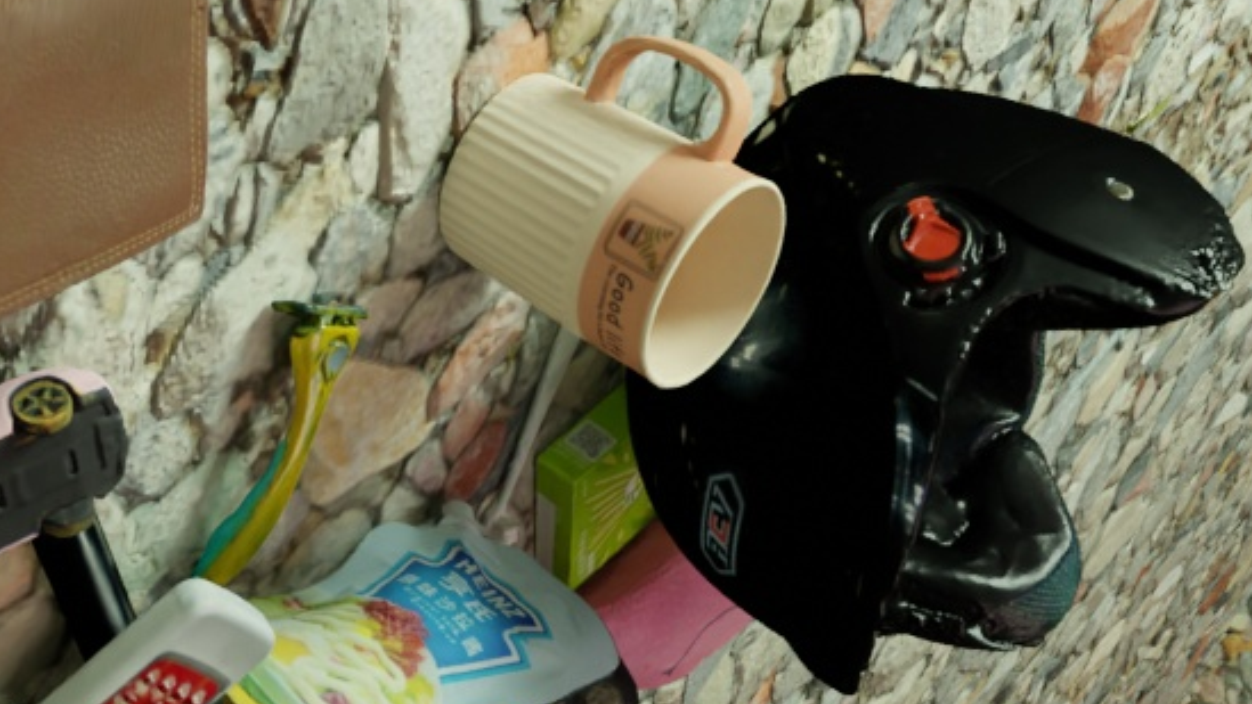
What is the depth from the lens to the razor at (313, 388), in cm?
78.5
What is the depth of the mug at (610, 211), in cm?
78.6
